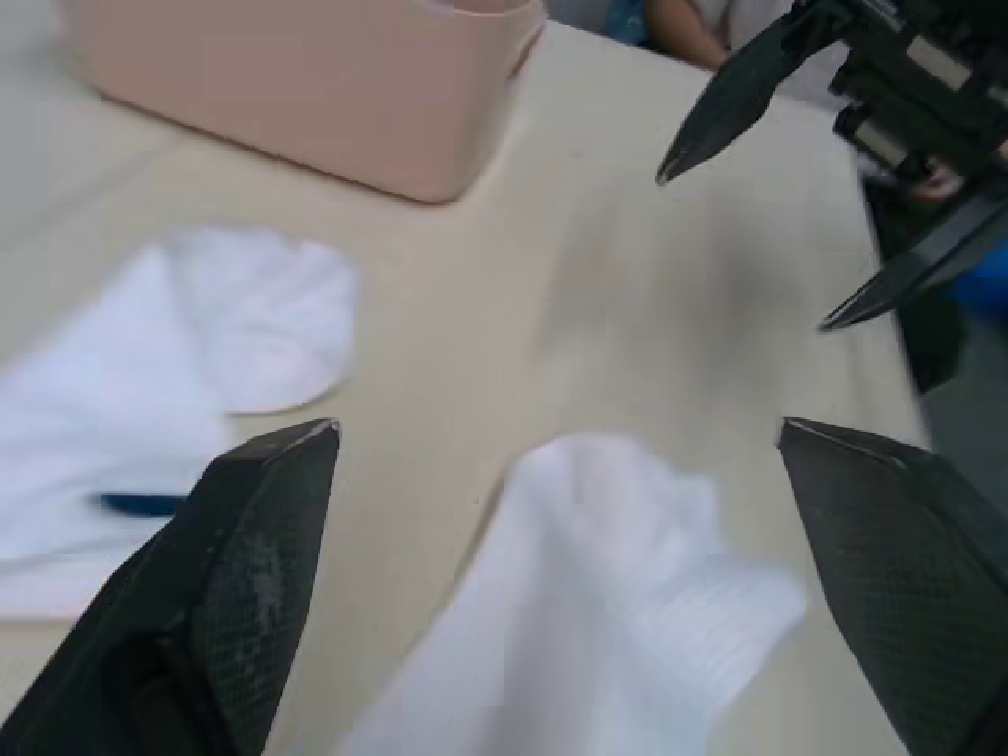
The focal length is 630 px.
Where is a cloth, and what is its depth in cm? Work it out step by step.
Position in the image: (604, 626)
Edges: (464, 579), (705, 730)
Size in the image = sqrt((705 - 464)^2 + (730 - 579)^2) = 284 px
Real size: about 7.6 cm
Distance from the camera = focal length * real size / size in the image = 630 * 7.6 / 284 = 16.9 cm
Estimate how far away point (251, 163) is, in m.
0.31
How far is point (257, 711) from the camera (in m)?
0.07
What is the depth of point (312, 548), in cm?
8.4
